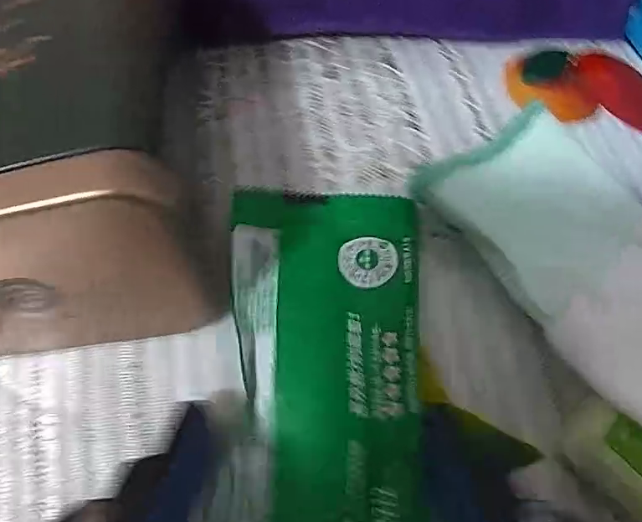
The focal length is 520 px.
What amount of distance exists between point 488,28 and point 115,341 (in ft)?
0.611

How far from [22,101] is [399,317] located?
0.104 metres

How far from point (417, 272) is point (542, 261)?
39 millimetres

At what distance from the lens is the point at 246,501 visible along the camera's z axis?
0.359 feet

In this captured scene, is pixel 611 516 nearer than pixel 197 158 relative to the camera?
Yes

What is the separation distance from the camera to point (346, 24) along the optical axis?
18.9cm

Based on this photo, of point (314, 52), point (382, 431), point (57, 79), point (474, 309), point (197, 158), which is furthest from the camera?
point (314, 52)

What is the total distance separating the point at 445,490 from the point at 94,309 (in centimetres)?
8.9

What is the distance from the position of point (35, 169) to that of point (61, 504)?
0.278 ft

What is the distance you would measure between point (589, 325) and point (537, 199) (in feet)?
0.162

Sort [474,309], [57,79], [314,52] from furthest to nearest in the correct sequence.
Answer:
[314,52] > [474,309] > [57,79]

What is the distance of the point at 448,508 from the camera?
3.52 inches

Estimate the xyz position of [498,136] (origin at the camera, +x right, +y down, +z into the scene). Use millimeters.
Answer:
(61, -43, 168)

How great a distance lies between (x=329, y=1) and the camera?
0.180 meters

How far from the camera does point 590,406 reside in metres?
0.111

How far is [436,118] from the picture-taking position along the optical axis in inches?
6.95

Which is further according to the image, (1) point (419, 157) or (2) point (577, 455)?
(1) point (419, 157)

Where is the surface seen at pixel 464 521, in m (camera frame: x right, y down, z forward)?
(0.026, 0.046, 0.081)

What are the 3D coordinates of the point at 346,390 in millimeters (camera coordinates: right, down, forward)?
(6, 31, 121)

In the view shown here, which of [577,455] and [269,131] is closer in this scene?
[577,455]

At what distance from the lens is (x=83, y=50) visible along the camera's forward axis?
0.328 feet

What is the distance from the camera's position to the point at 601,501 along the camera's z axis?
112 millimetres

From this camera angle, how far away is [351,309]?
13.1cm
